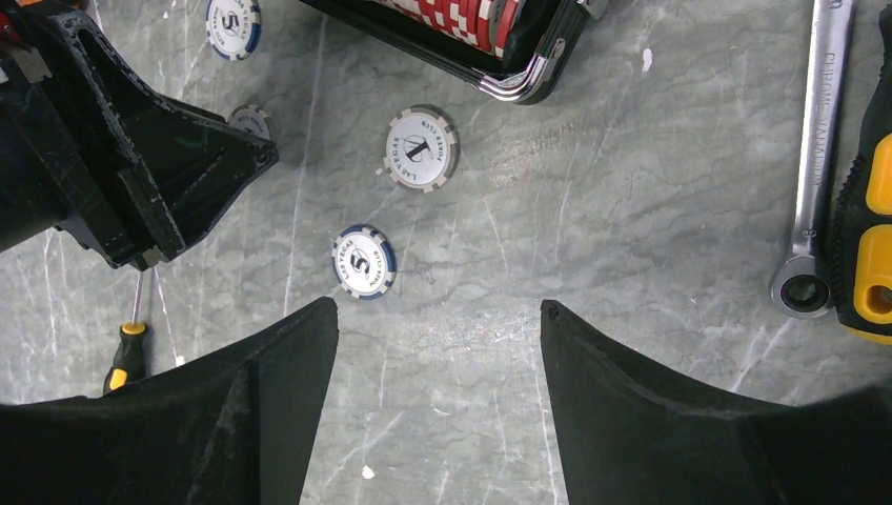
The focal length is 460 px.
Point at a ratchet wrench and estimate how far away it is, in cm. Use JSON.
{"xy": [801, 286], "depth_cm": 15.9}
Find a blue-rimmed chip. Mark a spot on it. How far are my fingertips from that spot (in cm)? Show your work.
Where the fingertips would meet: at (436, 307), depth ≈ 14.9 cm
Blue-rimmed chip: at (363, 257), depth ≈ 24.2 cm
Ahead = object depth - fingertip depth = 24.2 - 14.9 = 9.3 cm
Right of the fingertips ≈ -4.2 cm
Down from the fingertips ≈ -1.5 cm
Distance = sqrt(ahead^2 + right^2 + down^2) = sqrt(9.3^2 + (-4.2)^2 + (-1.5)^2) = 10.3 cm
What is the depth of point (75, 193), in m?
0.158
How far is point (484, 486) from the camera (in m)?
0.240
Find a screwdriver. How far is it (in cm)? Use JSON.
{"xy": [128, 363], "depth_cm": 34.9}
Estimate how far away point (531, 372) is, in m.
0.215
